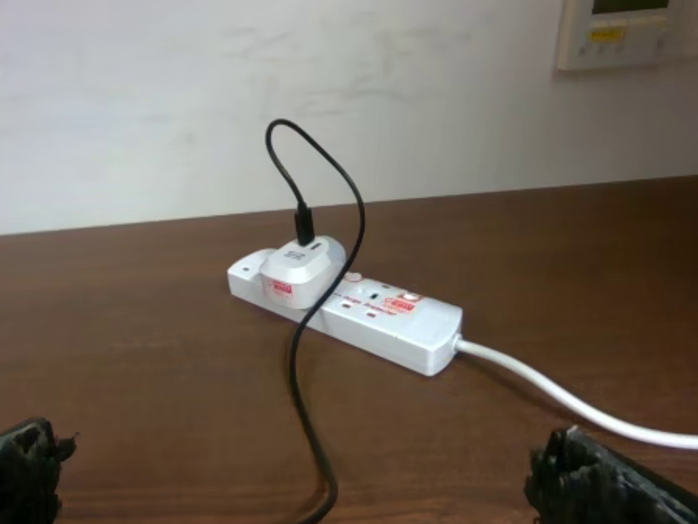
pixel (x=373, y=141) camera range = 23.7 inches
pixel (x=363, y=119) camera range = 23.1 inches
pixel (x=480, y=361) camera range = 15.1 inches
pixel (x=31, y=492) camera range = 3.2 inches
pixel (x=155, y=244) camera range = 22.1 inches
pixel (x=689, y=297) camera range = 17.7 inches
